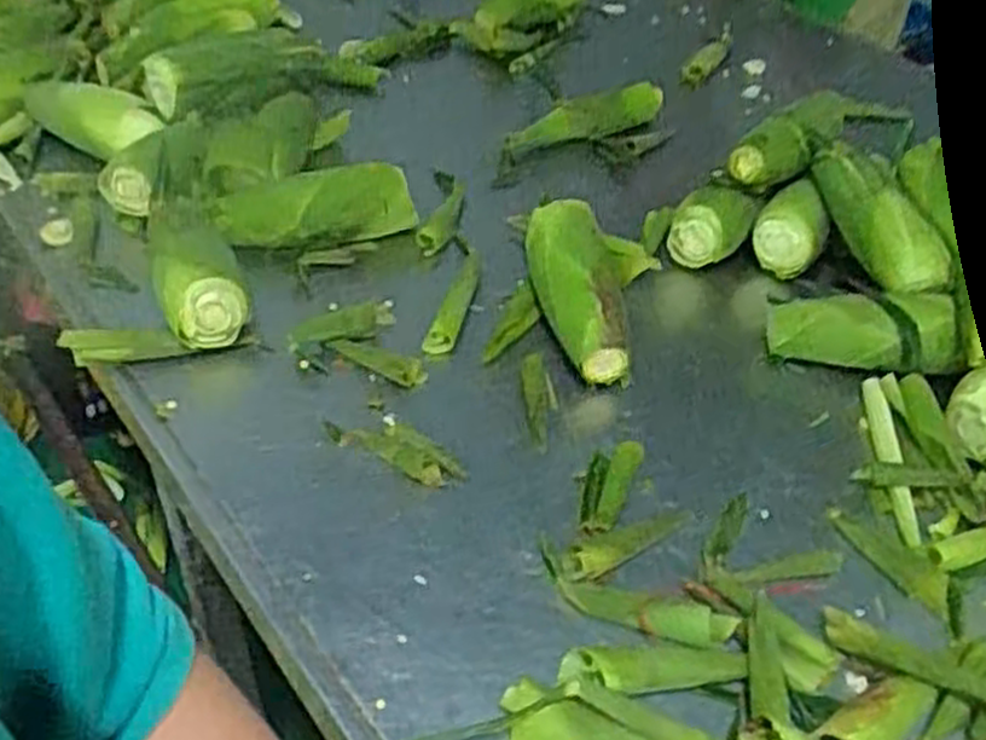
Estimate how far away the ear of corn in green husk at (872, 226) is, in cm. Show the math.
Edges: (826, 145), (942, 290)
Real size ≈ 17.7 cm
Size in pixels = sqrt((942 - 826)^2 + (290 - 145)^2) = 186 px
Focal length ≈ 950 px
Depth = focal length * real size / size in pixels = 950 * 17.7 / 186 = 90.4 cm
